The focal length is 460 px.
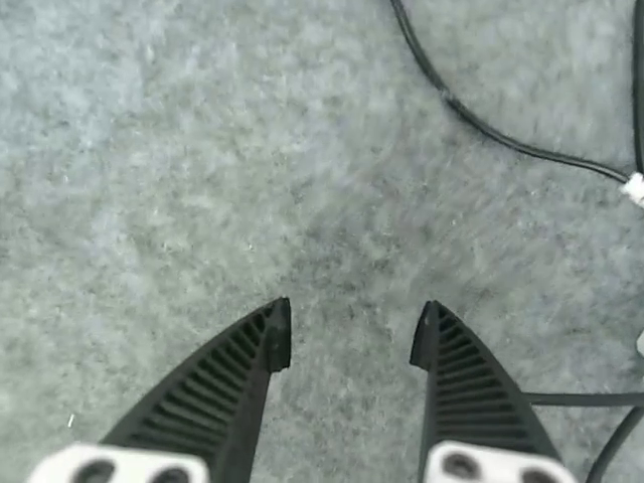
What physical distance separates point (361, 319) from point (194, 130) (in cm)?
8.8

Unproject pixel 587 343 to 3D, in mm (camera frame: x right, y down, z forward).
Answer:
(92, 37, 157)

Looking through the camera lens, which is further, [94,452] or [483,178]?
[483,178]

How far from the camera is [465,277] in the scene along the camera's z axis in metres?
0.16

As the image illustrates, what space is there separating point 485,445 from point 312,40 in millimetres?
140

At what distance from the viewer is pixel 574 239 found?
0.16 m

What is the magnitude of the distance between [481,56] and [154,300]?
0.14 meters

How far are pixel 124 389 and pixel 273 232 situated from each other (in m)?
0.07

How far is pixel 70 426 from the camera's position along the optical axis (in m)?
0.15

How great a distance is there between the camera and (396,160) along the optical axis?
16.2 centimetres

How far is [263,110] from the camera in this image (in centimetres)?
16.3

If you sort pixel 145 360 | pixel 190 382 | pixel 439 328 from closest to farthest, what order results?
pixel 190 382 < pixel 439 328 < pixel 145 360

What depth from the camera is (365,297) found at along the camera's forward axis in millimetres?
157

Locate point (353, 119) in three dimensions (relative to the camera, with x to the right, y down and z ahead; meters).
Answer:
(0.013, -0.042, 0.163)

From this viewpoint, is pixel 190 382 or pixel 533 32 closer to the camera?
pixel 190 382

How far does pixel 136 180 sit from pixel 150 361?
0.06 m

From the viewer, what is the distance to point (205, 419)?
87mm

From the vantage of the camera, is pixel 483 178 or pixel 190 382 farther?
pixel 483 178

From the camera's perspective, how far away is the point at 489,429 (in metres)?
0.08

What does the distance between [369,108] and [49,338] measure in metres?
0.14

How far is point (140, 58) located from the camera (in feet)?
0.54

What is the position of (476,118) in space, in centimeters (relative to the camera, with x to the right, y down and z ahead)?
(5.5, -4.1, 16.0)

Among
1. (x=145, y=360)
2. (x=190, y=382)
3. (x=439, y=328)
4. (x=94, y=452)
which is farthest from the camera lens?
(x=145, y=360)
